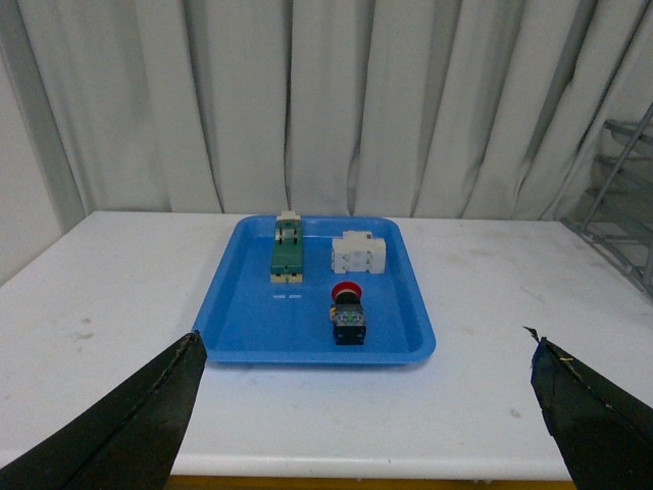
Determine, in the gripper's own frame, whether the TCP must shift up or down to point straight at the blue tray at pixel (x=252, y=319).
Shift down.
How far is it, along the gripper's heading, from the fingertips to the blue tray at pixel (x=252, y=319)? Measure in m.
0.315 meters ahead.
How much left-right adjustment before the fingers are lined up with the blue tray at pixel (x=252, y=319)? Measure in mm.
About 99 millimeters left.
